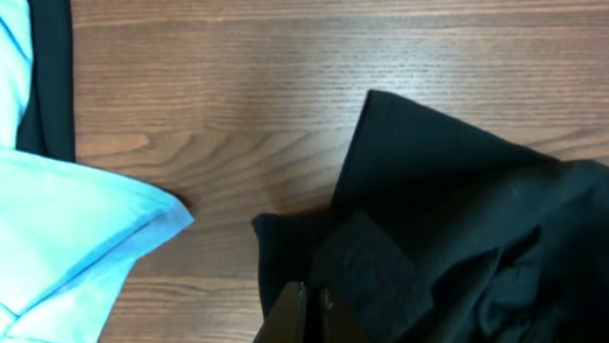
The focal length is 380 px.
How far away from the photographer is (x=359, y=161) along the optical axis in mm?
314

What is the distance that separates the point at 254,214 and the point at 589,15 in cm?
31.8

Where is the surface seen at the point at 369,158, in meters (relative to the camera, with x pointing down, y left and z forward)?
(-0.011, -0.054, 0.314)

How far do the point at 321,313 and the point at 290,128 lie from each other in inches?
9.58

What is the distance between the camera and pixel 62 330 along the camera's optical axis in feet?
1.048

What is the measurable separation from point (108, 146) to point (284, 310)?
0.292 meters

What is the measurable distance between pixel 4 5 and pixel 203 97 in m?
0.160

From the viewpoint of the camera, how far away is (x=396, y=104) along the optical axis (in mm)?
307

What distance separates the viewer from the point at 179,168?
1.045 ft

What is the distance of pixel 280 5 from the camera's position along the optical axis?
0.300 m

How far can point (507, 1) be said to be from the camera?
0.295m

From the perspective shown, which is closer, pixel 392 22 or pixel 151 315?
pixel 392 22

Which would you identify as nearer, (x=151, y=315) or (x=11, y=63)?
(x=11, y=63)

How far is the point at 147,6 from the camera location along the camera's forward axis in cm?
30.2

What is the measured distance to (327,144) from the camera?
31.3 centimetres

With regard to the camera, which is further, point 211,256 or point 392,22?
point 211,256

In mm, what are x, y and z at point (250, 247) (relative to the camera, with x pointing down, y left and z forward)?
(65, 46, 326)

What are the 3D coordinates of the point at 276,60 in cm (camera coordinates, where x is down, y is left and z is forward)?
(-9.0, 2.2, 30.5)

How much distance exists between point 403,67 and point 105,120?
24.8 cm

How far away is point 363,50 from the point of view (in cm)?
30.3

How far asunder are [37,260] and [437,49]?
365 millimetres
